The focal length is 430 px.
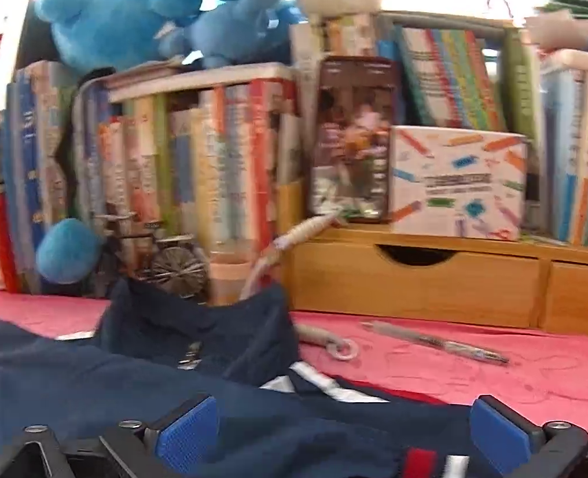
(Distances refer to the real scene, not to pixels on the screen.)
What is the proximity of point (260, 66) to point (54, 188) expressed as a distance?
11.33 inches

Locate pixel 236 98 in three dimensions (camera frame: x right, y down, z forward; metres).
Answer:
(-0.061, -0.144, 0.428)

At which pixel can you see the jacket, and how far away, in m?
(105, 391), 0.258 m

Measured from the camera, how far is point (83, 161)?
0.468 m

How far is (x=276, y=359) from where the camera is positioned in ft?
0.960

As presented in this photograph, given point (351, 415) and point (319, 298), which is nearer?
point (351, 415)

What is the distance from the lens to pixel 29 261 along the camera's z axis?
0.496 meters

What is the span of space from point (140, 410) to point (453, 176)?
11.80 inches

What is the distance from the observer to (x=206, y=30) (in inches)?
16.41

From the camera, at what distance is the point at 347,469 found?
0.183 m

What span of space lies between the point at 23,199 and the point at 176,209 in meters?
0.211

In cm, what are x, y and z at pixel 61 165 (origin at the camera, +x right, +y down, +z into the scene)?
(-27.8, -9.4, 46.4)

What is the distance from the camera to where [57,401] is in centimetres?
25.5

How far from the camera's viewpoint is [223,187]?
45.6 centimetres

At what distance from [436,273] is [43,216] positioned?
17.97 inches

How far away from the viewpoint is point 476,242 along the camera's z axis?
36.1 cm

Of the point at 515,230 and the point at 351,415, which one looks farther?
the point at 515,230

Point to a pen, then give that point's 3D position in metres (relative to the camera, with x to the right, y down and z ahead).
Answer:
(435, 342), at (0.121, 0.088, 0.353)

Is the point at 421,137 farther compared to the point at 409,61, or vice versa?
the point at 409,61
